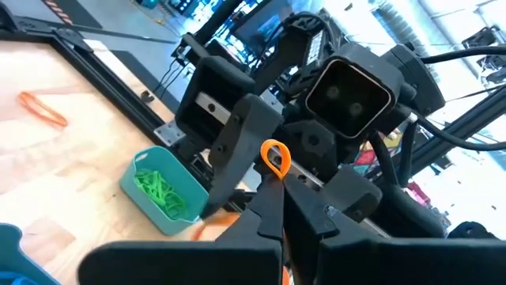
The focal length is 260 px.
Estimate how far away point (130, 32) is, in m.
3.254
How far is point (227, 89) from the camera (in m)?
0.183
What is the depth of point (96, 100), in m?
0.536
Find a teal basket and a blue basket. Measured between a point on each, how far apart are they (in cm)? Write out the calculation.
Teal basket: at (155, 159), depth ≈ 48.5 cm
Blue basket: at (16, 264), depth ≈ 24.2 cm
Offset across the image ≈ 9.3 cm
Depth offset = 48.5 - 24.2 = 24.3 cm
Total distance = √(offset across the image² + depth offset²) = √(9.3² + 24.3²) = 26.0 cm
